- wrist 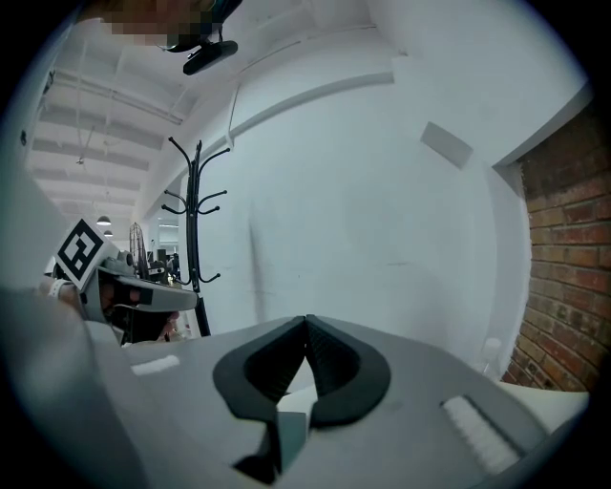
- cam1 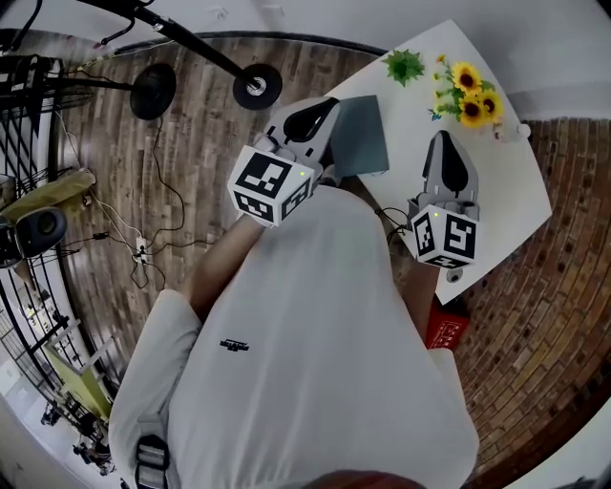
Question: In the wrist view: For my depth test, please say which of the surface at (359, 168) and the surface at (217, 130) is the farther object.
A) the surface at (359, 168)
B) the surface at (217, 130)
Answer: B

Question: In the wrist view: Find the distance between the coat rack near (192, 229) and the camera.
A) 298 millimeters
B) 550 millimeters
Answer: B

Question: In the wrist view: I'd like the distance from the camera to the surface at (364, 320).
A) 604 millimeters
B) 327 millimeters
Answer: A

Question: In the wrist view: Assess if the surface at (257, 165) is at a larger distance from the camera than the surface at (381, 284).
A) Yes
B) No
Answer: A

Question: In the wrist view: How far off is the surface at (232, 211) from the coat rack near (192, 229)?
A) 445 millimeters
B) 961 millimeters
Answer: A

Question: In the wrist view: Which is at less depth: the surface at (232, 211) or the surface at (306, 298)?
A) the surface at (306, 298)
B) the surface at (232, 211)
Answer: A

